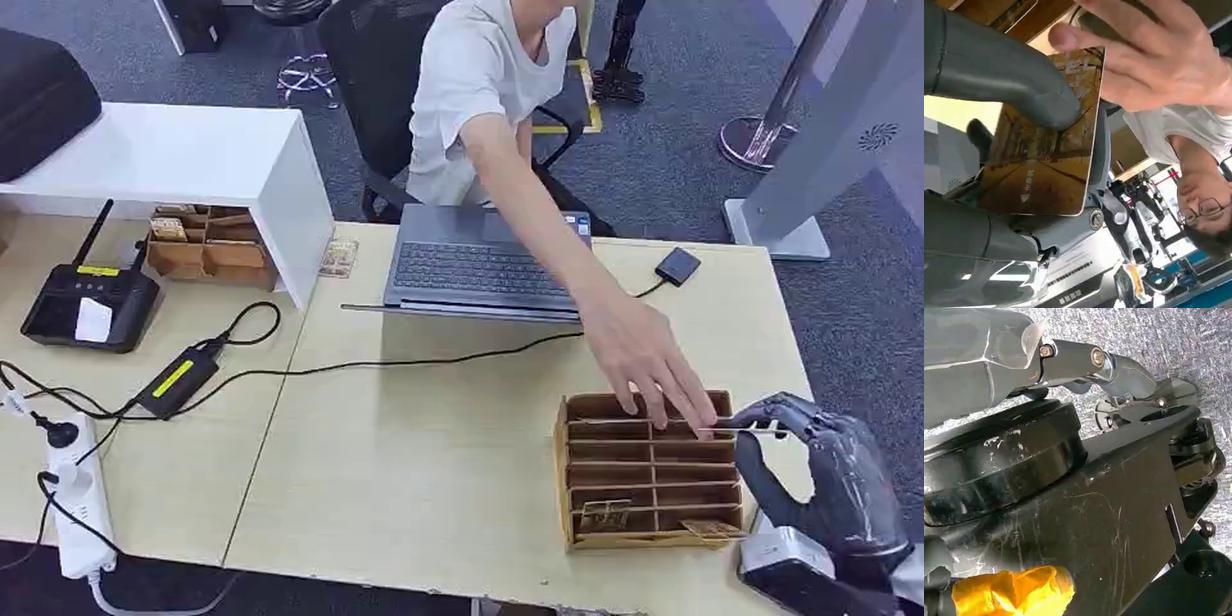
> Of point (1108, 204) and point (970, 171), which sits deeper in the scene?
point (1108, 204)
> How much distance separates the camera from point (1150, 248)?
~6.4 feet
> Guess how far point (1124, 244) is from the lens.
~6.3 feet
